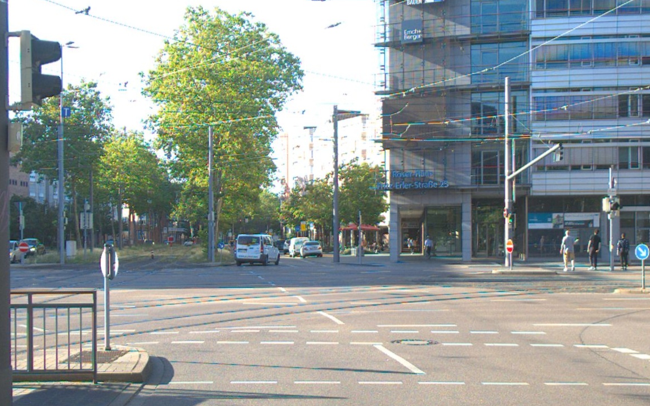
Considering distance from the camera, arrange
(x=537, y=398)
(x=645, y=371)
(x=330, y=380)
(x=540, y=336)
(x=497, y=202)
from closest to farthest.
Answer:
(x=537, y=398)
(x=330, y=380)
(x=645, y=371)
(x=540, y=336)
(x=497, y=202)

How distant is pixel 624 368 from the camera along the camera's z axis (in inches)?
452

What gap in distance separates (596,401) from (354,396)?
239 centimetres

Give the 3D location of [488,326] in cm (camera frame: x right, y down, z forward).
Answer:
(301, 217, 1675)

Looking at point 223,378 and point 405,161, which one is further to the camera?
point 405,161

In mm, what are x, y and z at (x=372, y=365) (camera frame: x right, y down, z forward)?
(611, 1974, 11547)

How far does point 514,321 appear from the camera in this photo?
1763cm

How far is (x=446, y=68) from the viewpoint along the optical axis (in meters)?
63.7

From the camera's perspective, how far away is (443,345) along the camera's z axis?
1377 cm

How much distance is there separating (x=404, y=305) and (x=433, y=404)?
13.5 m

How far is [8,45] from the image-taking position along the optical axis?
7.43 metres

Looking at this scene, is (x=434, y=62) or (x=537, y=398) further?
(x=434, y=62)

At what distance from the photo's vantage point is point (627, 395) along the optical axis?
930 cm

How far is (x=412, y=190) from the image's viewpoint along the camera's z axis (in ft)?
212

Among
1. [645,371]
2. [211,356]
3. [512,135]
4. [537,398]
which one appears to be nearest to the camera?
[537,398]

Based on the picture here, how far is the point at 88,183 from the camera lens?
7951 centimetres

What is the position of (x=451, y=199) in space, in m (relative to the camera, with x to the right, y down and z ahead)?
(8.83, -0.22, 63.61)

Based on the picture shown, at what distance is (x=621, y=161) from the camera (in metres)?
60.7

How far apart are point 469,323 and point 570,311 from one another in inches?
143

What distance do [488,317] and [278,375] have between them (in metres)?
8.72

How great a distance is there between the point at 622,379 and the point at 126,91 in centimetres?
2055

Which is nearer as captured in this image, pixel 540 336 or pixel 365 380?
pixel 365 380

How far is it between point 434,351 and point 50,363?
5.40 metres
